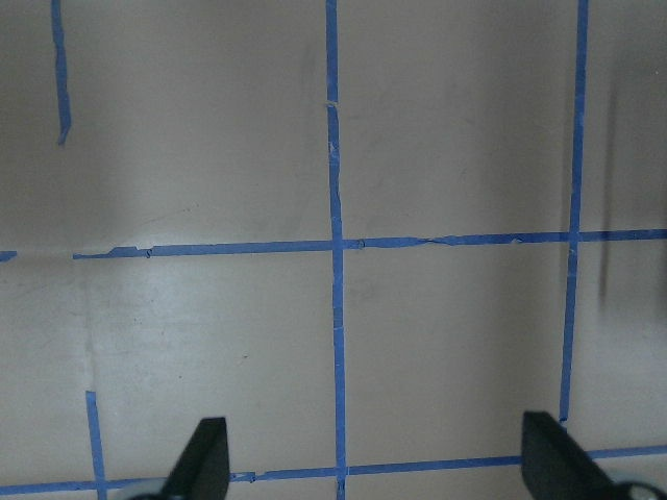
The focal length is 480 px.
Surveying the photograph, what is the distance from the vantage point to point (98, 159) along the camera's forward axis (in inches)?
17.59

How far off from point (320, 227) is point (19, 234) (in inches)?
11.10

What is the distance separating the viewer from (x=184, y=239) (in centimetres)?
46.3

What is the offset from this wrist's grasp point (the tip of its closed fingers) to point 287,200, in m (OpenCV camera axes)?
(-0.058, -0.105, 0.304)

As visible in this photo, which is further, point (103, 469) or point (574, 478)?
point (103, 469)

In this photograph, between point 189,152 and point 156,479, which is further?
point 156,479

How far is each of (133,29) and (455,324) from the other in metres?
0.41

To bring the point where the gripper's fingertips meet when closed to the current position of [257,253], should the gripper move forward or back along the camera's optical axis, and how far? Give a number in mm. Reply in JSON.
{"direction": "forward", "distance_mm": 310}

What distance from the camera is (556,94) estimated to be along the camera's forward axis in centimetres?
46.7

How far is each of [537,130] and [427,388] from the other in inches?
11.01

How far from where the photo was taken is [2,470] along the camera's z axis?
48.5 cm

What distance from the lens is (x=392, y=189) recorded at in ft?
1.54

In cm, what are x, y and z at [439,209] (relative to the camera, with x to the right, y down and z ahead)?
(10.2, -3.9, 47.6)

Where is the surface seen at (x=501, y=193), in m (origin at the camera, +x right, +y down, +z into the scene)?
(0.163, -0.056, 0.477)

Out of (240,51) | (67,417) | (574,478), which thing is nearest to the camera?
(574,478)

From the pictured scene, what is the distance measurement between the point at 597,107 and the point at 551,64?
0.06 meters

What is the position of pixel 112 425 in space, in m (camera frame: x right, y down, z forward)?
(-0.224, 0.176, 0.485)

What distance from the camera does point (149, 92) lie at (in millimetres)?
441

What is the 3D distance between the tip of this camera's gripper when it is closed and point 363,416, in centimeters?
36.1

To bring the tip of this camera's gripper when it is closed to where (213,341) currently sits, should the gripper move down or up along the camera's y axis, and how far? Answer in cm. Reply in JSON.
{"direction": "down", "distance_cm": 3.3}

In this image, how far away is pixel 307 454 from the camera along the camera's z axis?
1.655 feet

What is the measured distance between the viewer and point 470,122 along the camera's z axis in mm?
465

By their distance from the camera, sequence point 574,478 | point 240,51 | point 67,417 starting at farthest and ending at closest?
1. point 67,417
2. point 240,51
3. point 574,478

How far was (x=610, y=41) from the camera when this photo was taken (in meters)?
0.46

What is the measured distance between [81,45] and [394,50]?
28.2cm

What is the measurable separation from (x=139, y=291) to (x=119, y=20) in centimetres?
24.7

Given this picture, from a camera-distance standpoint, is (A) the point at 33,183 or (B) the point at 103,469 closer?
(A) the point at 33,183
